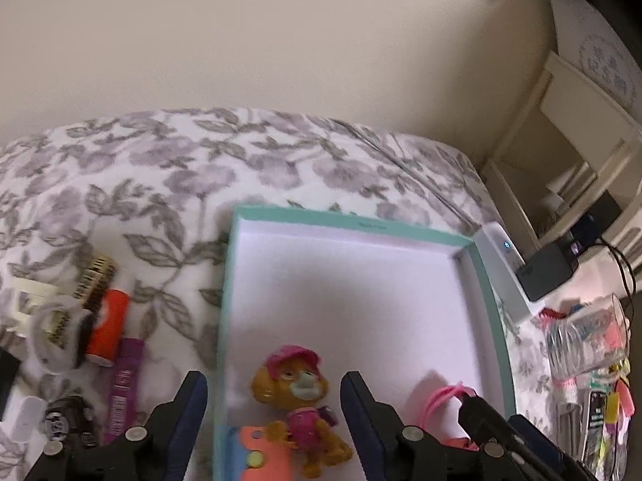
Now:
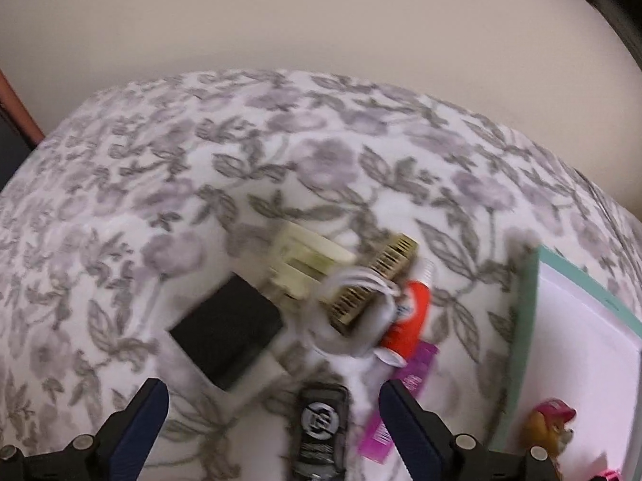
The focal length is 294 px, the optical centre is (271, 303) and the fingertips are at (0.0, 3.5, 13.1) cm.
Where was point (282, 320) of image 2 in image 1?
[16, 357]
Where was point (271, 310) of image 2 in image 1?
[2, 352]
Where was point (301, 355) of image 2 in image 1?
[51, 381]
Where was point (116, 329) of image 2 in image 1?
out of view
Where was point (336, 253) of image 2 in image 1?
[43, 291]
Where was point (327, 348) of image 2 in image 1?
[56, 369]
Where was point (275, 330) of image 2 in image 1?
[16, 366]
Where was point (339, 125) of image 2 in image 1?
[75, 172]
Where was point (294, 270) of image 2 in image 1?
[25, 315]
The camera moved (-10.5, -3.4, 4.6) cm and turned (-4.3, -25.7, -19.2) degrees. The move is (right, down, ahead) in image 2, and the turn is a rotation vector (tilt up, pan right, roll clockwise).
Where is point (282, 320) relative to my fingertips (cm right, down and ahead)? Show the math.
Match in image 1: (16, 357)
Lens distortion: too large to triangulate
Depth ≈ 15.3 cm
Right of the camera = (x - centre x) * depth / focal length = (282 - 271) * 15.3 / 294 = 0.6 cm
Down from the camera = (y - centre y) * depth / focal length = (320 - 303) * 15.3 / 294 = 0.9 cm
From the fingertips = (right, down, depth) - fingertips = (0.6, 0.9, 15.3) - (0.0, 3.5, 13.1) = (0.6, -2.6, 2.2) cm
Is that point where the fingertips would close? no
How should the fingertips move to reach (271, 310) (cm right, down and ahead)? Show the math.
Match in image 1: (2, 352)
Lens distortion: too large to triangulate
Depth ≈ 14.6 cm
Right of the camera = (x - centre x) * depth / focal length = (271 - 271) * 14.6 / 294 = 0.0 cm
Down from the camera = (y - centre y) * depth / focal length = (310 - 303) * 14.6 / 294 = 0.3 cm
From the fingertips = (right, down, depth) - fingertips = (0.0, 0.3, 14.6) - (0.0, 3.5, 13.1) = (0.0, -3.2, 1.5) cm
Is that point where the fingertips would close? no
